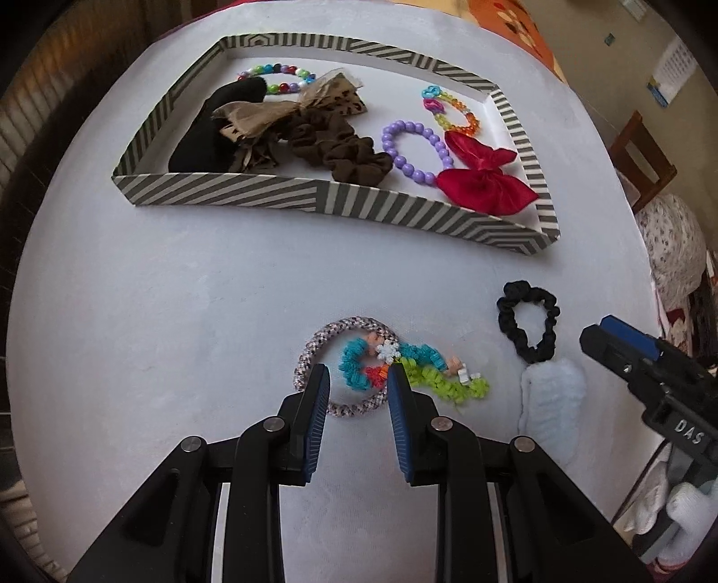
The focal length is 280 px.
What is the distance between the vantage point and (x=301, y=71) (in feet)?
0.66

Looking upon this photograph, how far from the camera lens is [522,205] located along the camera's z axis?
0.578 feet

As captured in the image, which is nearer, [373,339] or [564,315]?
[373,339]

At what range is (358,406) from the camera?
14.4cm

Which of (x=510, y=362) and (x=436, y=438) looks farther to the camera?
(x=510, y=362)

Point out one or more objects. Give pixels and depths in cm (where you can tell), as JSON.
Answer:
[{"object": "curly multicoloured tie", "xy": [413, 368]}, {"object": "white table", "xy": [157, 314], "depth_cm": 13.5}, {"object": "striped tray", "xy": [314, 204], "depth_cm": 15.9}, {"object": "braided hair tie", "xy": [314, 359]}]

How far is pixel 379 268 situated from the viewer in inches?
6.69

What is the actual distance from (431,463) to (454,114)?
31.0cm

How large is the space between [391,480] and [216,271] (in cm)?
16.4

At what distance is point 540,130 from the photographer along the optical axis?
0.910 ft

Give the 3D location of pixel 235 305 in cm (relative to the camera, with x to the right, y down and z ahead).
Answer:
(-7.1, 0.3, 14.7)

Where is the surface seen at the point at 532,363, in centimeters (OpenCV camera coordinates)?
(12.3, 4.5, 16.5)

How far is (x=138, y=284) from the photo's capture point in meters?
0.14

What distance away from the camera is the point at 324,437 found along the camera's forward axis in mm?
139

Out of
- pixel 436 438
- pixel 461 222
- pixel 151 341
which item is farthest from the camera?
pixel 461 222

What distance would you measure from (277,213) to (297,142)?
0.05 m

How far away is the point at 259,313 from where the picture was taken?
5.85 inches

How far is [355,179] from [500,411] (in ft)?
0.61
